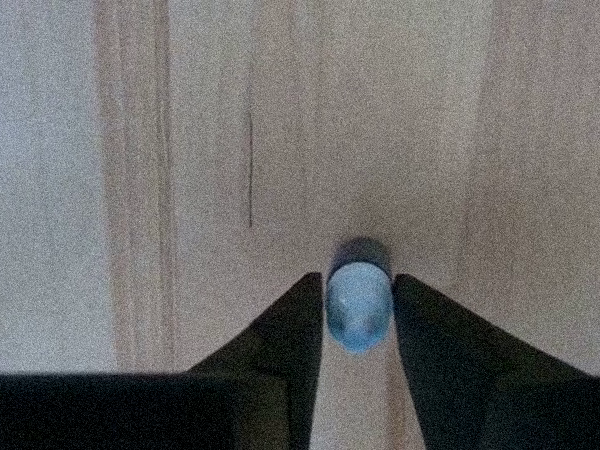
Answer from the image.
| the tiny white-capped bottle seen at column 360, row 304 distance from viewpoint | 96 mm |
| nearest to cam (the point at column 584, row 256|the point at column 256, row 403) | the point at column 256, row 403 |
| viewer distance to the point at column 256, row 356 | 63 mm |
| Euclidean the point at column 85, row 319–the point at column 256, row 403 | 138 mm |
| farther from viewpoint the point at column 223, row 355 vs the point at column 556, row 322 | the point at column 556, row 322 |
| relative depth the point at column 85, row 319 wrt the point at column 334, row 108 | 35 mm |
